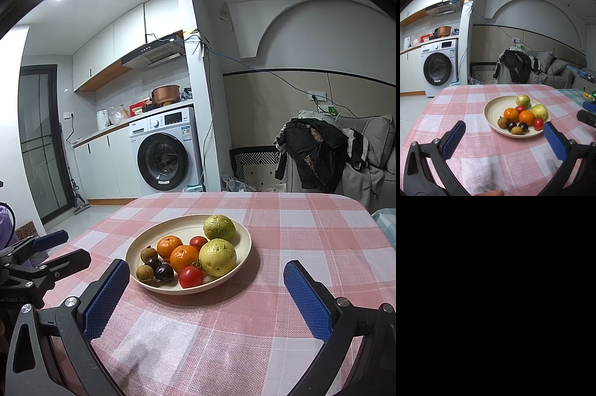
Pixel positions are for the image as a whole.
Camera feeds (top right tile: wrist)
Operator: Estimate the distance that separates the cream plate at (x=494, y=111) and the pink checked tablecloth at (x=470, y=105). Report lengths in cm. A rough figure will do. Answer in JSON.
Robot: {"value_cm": 9}
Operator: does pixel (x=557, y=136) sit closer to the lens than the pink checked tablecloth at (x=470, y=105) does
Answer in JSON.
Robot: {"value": true}
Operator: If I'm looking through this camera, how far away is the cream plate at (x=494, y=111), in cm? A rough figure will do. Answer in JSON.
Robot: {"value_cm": 29}
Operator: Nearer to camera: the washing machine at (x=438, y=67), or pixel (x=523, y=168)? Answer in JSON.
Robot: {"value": "pixel (x=523, y=168)"}
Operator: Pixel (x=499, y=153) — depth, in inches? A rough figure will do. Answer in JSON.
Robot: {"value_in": 7}
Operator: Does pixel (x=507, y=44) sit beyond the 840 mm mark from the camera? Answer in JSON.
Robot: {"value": true}
